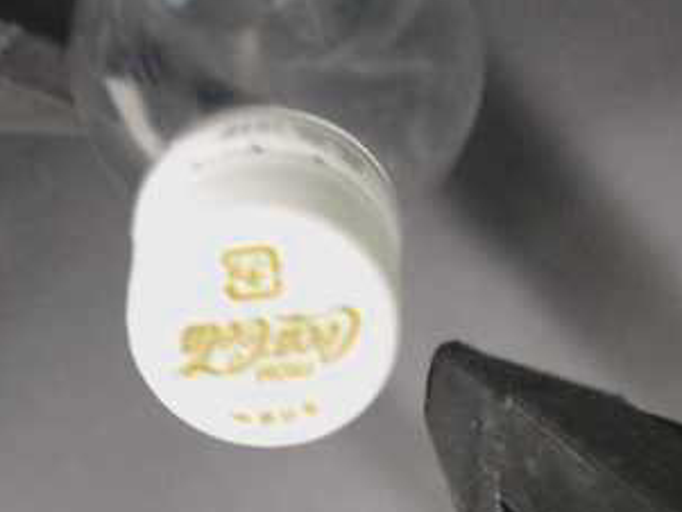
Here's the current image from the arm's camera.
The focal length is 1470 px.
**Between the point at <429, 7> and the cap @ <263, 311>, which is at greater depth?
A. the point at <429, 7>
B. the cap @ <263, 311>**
A

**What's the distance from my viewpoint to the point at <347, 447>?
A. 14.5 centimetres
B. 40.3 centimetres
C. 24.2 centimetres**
B

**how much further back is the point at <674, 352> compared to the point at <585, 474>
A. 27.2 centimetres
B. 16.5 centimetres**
A

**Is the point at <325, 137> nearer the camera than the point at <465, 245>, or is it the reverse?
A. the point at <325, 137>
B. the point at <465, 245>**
A

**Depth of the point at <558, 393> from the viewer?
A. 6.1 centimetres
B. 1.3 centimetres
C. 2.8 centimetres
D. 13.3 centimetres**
D

